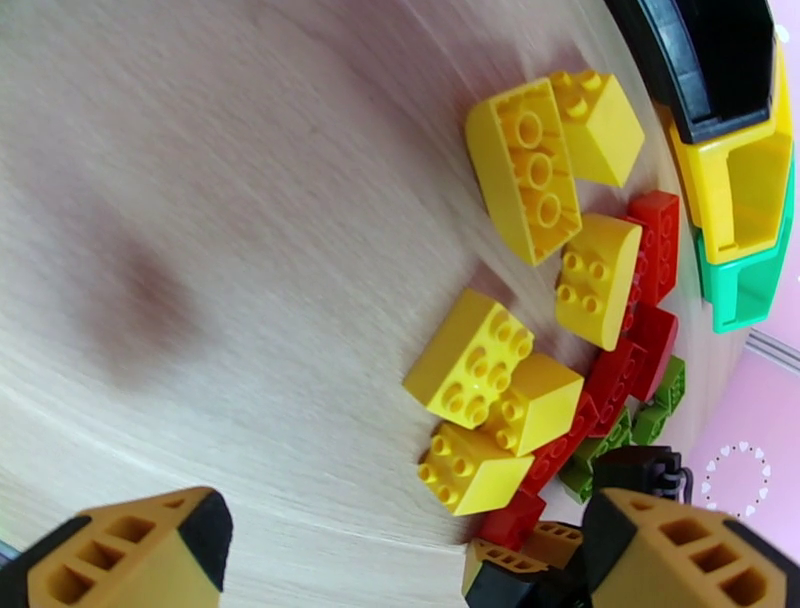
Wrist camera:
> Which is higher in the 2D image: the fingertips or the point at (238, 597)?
the fingertips
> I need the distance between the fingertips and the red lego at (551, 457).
155 mm
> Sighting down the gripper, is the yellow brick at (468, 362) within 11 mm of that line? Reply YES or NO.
NO
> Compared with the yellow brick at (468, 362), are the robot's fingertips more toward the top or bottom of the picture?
bottom
